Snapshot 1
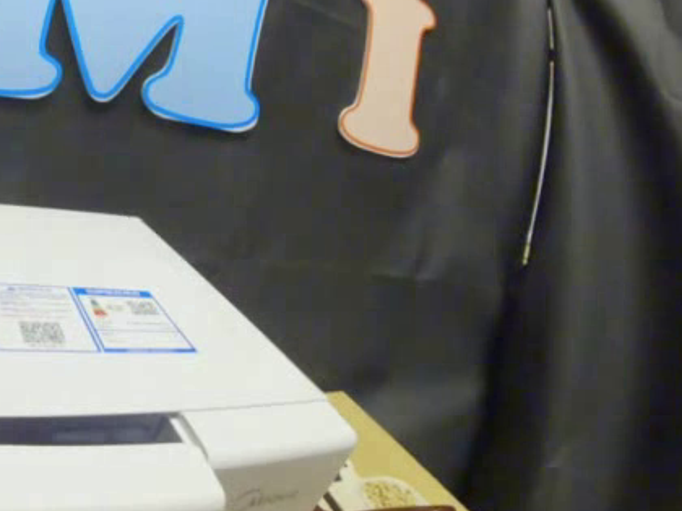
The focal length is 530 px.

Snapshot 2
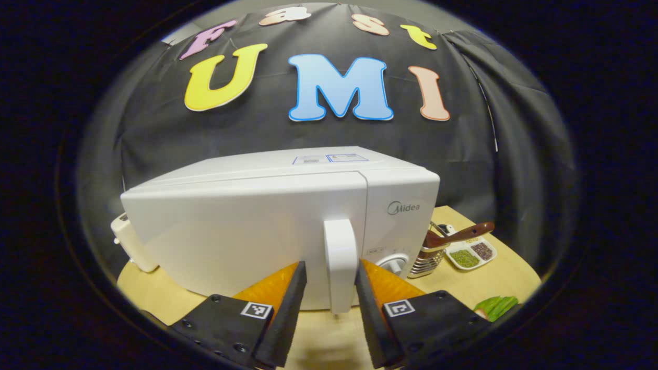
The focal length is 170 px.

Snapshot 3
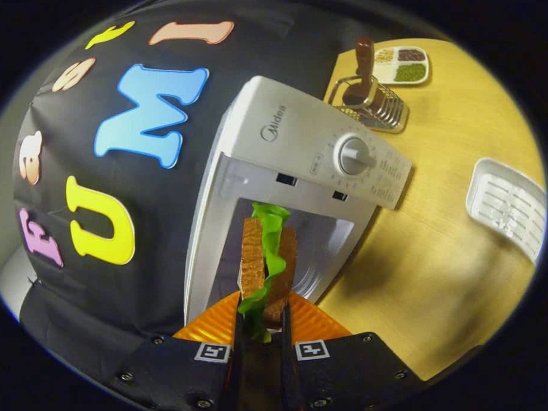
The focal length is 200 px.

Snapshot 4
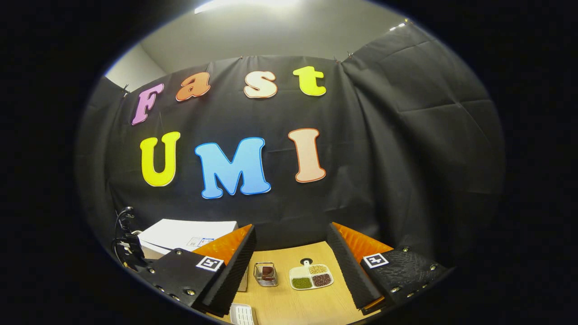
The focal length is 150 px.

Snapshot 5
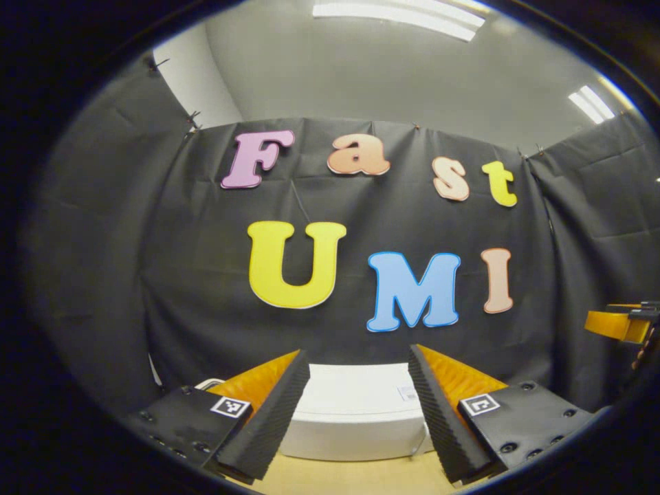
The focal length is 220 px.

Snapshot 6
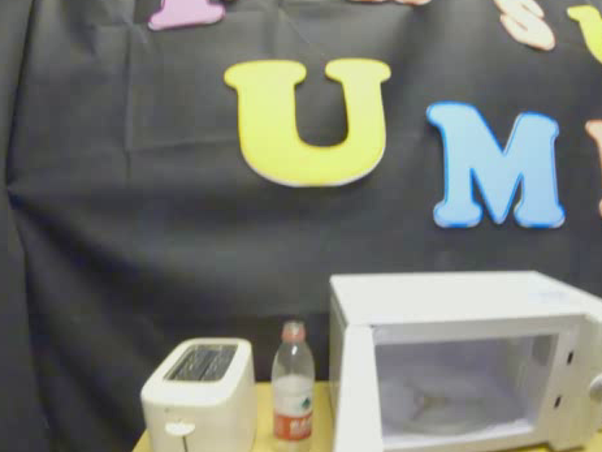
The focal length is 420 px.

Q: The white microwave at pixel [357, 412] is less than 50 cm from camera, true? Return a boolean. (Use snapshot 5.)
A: true
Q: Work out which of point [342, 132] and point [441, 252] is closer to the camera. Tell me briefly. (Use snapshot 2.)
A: Closer: point [441, 252]
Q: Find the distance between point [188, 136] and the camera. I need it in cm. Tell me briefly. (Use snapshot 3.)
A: I'd say 43.5 cm.
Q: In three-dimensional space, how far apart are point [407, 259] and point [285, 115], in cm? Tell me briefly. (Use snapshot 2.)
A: 51.1 cm
